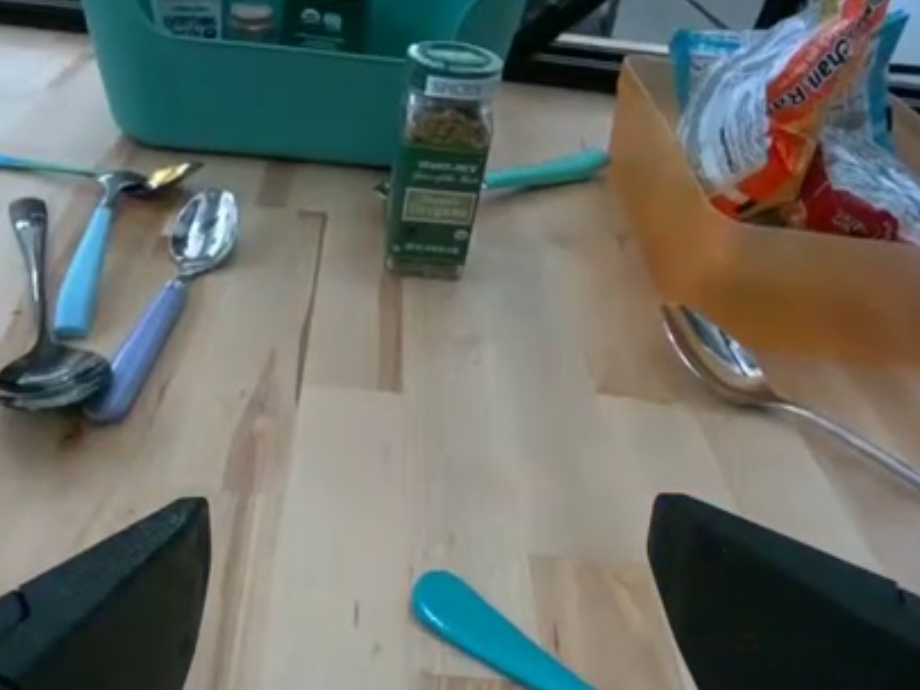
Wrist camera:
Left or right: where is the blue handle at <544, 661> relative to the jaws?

right

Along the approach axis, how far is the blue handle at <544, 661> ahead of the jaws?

89 millimeters

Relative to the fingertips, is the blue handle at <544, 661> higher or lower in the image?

lower

